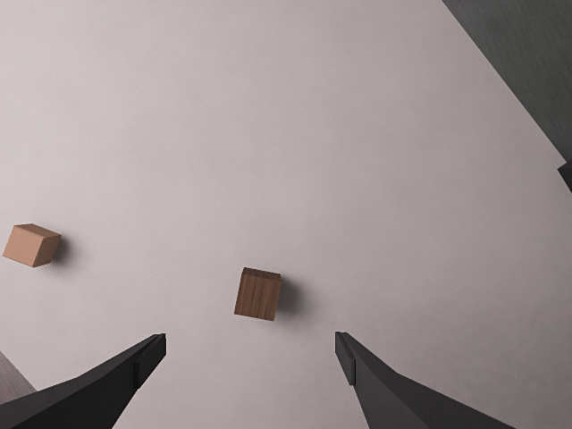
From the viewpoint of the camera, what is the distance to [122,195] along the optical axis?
24.0cm

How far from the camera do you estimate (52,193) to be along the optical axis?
9.39 inches

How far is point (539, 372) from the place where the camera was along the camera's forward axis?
0.257 m

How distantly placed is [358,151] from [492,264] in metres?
0.114

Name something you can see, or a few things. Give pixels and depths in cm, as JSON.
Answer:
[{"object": "block", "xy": [258, 294], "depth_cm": 22.3}]

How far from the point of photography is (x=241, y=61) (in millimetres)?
241

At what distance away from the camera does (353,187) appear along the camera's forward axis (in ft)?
0.810

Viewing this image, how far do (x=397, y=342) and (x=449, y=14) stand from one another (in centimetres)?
21.0

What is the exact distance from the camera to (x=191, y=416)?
248 mm

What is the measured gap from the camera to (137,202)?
0.241m

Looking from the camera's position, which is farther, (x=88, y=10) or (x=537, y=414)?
(x=537, y=414)

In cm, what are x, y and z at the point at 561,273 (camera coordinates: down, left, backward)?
(3.8, -18.0, -25.5)

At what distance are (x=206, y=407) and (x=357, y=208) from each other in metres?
0.158

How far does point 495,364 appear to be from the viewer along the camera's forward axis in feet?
0.838

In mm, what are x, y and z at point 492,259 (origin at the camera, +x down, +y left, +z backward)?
(29, -134, -253)

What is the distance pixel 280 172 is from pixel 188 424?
17.0 cm

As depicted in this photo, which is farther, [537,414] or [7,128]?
[537,414]
